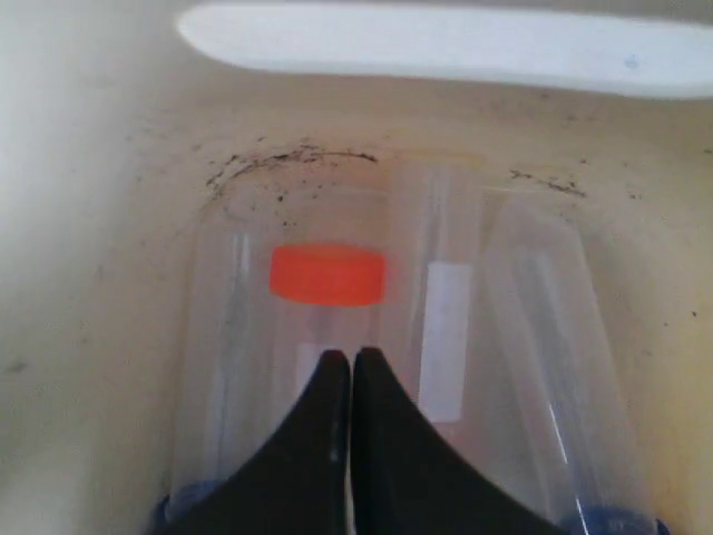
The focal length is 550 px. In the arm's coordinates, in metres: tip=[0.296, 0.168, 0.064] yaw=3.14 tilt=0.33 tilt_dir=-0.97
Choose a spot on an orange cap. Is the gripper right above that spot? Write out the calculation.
Orange cap: at (330, 274)
Where the gripper would land: (384, 328)
Error right in the image: about -0.014 m
Error up in the image: about 0.020 m
Image right, in the arm's axes = (cos(yaw), sin(yaw)) = (cos(3.14), sin(3.14)) = (-1.000, 0.002)
Image up, in the arm's axes = (-sin(yaw), cos(yaw)) = (-0.002, -1.000)
Move = error right * image right + error up * image up = -0.014 * (-1.000, 0.002) + 0.020 * (-0.002, -1.000) = (0.014, -0.020) m
Target = tip + move = (0.296, 0.168) + (0.014, -0.020) = (0.310, 0.148) m
Distance to move = sqrt(0.014^2 + (-0.020)^2) = 0.024 m
Lined up (within 0.02 m)? 0.024 >= 0.02, so no
